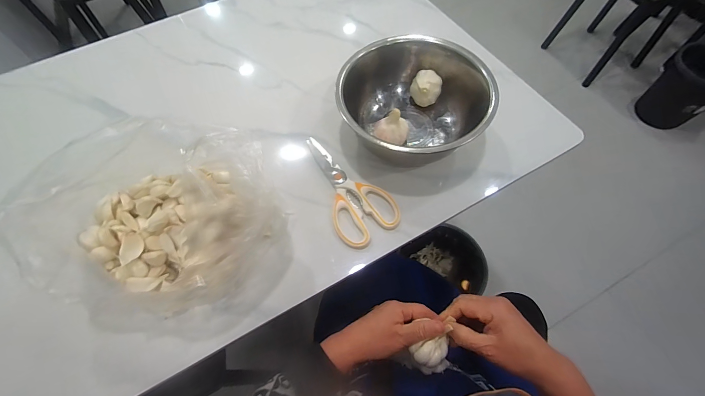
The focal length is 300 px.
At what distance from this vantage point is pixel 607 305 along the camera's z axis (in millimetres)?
1086

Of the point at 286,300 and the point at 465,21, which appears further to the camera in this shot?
the point at 465,21

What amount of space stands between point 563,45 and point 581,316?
1436 millimetres

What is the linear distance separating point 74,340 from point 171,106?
0.375 meters

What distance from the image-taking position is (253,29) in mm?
655

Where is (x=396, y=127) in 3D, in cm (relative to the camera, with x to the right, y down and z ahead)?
(6.8, -10.9, 46.5)

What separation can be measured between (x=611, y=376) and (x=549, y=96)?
140.3cm

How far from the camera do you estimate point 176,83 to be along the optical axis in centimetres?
57.5

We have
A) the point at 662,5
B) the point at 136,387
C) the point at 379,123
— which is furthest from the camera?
the point at 662,5

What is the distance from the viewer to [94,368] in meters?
0.368

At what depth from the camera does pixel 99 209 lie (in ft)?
1.290

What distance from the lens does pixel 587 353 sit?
1117 mm

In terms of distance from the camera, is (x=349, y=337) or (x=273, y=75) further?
(x=273, y=75)

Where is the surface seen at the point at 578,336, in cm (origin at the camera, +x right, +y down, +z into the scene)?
(85.3, 52.3, 114.1)

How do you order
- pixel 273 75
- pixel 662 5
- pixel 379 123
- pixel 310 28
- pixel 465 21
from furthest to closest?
pixel 465 21 > pixel 662 5 > pixel 310 28 > pixel 273 75 > pixel 379 123

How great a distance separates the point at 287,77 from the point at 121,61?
34.8 centimetres

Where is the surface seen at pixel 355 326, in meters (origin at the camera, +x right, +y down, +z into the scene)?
(0.003, 0.158, 0.369)

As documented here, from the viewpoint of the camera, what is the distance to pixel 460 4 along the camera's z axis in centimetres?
205.7

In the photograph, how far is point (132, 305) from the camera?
1.297ft

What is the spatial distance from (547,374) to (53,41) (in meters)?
2.167

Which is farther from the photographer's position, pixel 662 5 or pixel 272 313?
pixel 662 5

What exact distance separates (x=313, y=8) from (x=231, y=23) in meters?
0.183

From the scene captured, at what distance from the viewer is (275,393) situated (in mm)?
331
